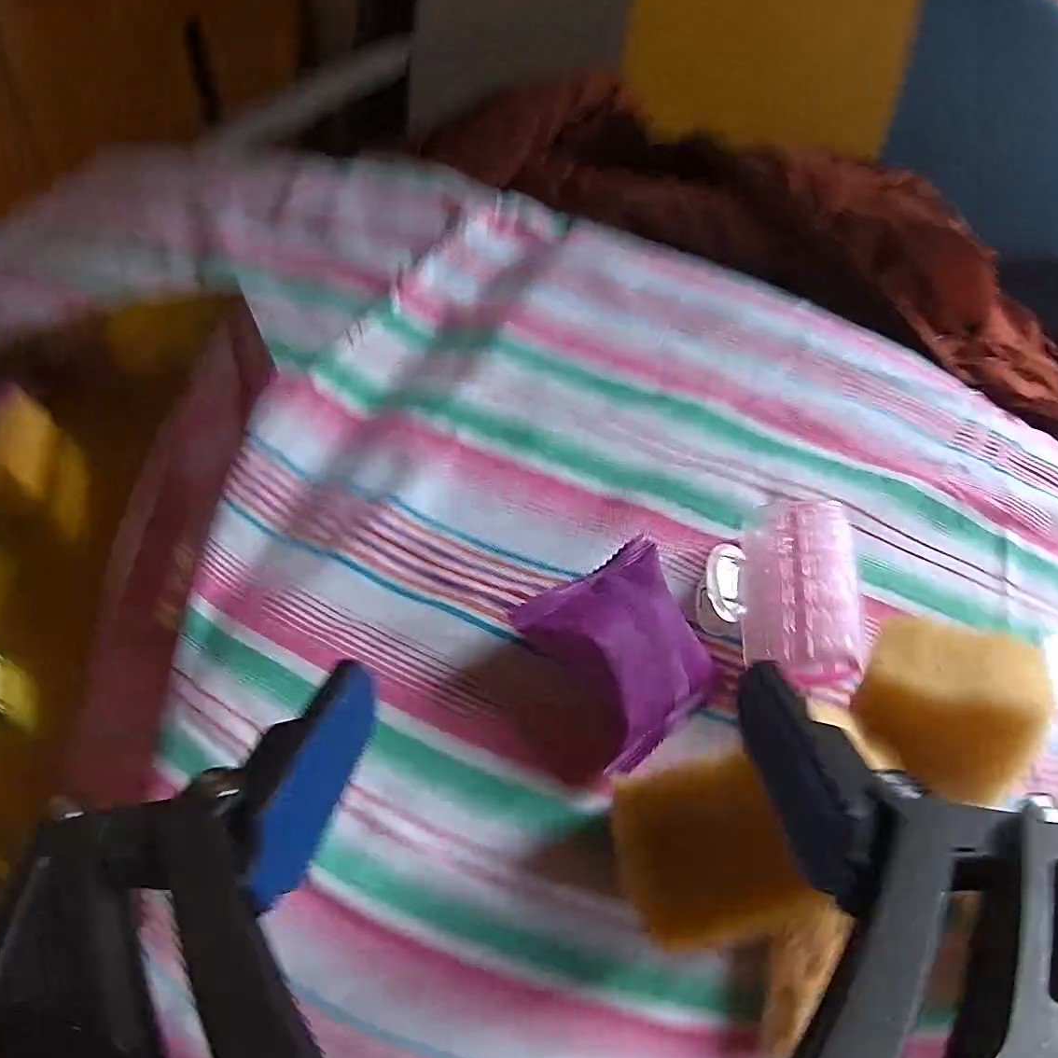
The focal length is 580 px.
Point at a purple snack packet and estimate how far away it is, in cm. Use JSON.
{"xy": [613, 626], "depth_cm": 16.9}
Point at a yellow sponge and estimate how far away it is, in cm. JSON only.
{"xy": [960, 703], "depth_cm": 12.0}
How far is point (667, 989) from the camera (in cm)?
13.2
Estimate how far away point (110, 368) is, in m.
0.257
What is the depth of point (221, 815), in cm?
6.2
